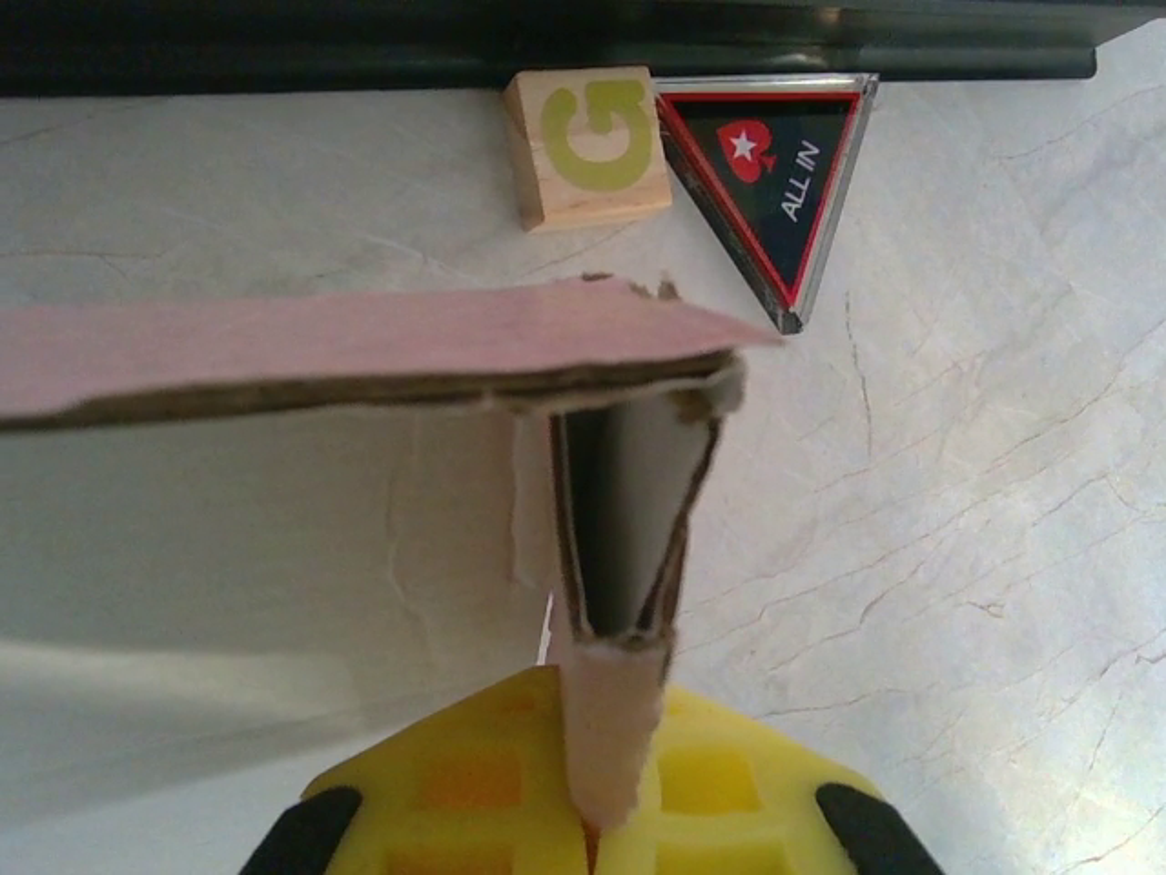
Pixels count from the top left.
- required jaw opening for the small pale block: 3.1 cm.
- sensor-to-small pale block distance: 14.5 cm.
